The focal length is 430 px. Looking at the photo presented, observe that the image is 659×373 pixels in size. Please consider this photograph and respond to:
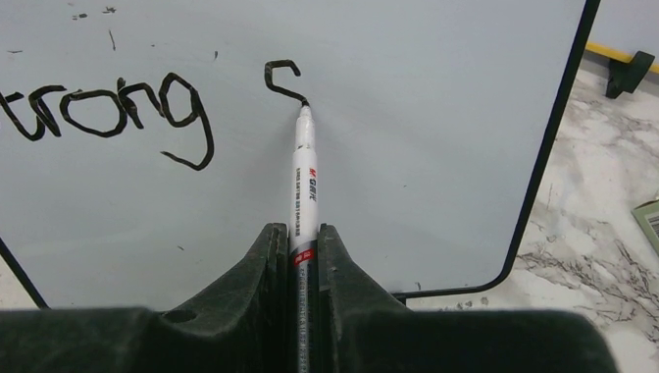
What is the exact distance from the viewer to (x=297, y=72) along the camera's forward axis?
0.185 metres

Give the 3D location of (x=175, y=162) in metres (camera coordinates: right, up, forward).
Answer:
(-0.076, 0.012, 0.207)

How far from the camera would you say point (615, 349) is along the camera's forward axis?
1.002 ft

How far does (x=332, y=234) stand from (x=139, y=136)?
120 mm

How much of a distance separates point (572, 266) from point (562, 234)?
2.5 centimetres

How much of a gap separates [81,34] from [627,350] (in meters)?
0.385

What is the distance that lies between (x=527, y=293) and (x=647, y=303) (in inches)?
3.52

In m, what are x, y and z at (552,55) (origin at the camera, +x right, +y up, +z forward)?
(0.098, 0.058, 0.188)

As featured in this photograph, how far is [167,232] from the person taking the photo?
9.17 inches

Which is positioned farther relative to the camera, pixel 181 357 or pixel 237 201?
pixel 237 201

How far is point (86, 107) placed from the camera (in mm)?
187

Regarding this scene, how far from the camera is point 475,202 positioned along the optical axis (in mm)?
239

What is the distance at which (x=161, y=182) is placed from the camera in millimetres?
214

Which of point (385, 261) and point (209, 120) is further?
point (385, 261)

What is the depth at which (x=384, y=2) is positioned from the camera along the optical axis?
17.0 centimetres

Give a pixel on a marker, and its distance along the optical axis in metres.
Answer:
(304, 172), 0.158 metres

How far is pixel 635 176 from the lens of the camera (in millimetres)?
341

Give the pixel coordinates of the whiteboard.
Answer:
[413, 88]

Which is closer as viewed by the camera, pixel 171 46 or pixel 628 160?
pixel 171 46
